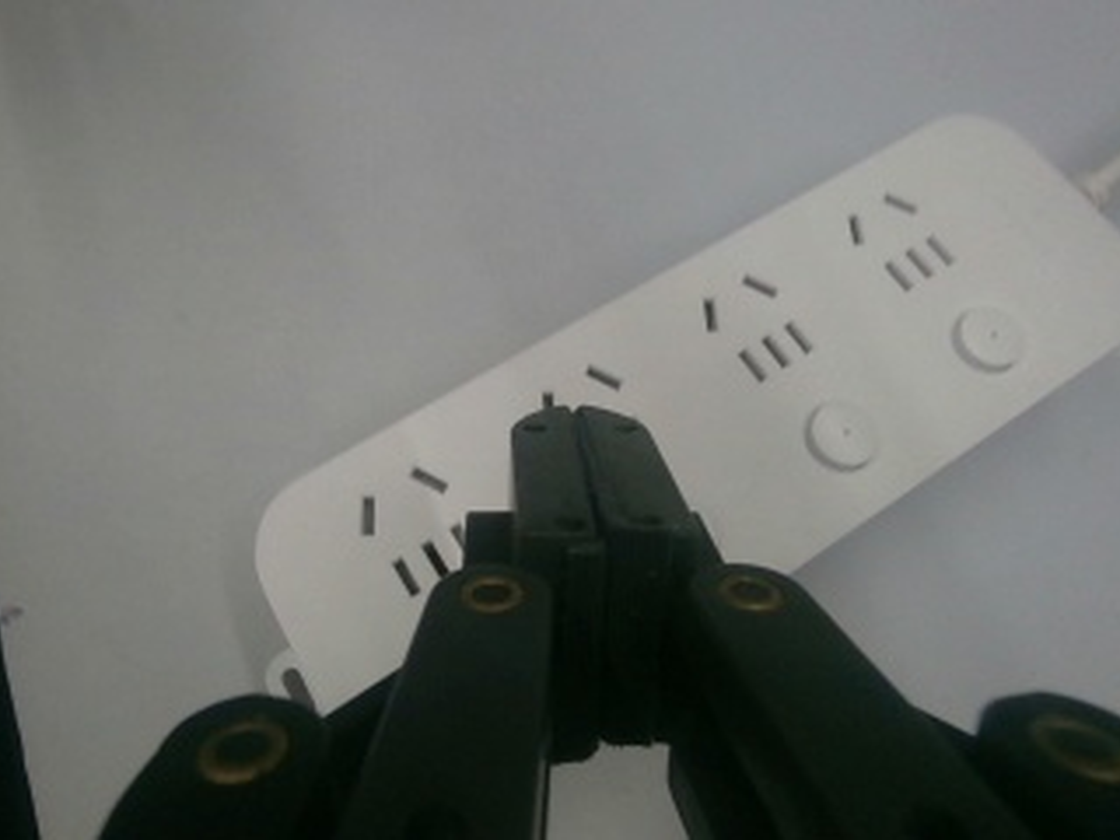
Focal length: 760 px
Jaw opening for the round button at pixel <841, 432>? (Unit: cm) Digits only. 1.4
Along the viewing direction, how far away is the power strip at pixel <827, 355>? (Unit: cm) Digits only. 16.3
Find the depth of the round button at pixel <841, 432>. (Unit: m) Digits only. 0.156
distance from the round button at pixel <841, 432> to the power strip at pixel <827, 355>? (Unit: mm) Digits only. 18
